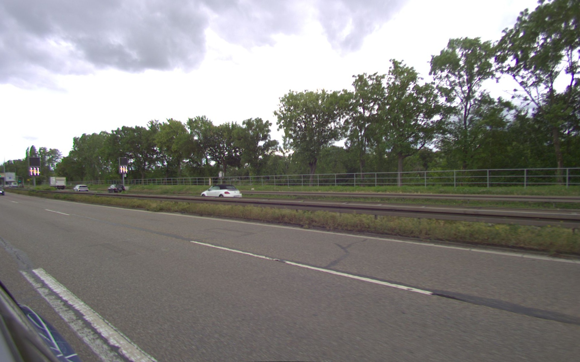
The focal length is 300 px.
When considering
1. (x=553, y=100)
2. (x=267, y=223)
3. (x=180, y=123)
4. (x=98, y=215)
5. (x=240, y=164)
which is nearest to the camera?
(x=267, y=223)

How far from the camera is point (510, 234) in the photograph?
268 inches

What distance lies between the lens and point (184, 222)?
39.3 ft

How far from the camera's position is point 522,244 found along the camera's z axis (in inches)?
254

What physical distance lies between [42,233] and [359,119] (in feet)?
88.7

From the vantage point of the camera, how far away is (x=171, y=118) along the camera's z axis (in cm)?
6658

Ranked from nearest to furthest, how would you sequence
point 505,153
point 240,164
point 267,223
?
point 267,223 → point 505,153 → point 240,164

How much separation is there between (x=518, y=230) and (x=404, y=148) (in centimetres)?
2078

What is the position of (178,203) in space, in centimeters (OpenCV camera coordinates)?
(-587, 127, 1656)

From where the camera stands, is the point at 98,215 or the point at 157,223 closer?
the point at 157,223

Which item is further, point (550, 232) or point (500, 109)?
point (500, 109)

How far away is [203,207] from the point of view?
14.3m

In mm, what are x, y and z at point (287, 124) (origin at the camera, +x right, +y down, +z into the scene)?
(242, -6115, 34028)

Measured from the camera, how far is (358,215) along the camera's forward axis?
9745mm

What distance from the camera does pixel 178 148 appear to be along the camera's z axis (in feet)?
163

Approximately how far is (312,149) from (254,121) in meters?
10.7

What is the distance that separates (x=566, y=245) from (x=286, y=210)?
748 cm

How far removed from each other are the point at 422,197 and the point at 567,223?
14.2 m

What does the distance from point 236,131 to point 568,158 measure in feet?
109

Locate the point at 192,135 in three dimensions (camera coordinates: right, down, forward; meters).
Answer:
(-15.06, -6.94, 48.80)

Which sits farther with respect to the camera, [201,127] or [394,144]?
[201,127]

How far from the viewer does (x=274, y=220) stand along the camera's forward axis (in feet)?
37.0

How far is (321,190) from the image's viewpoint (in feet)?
90.9
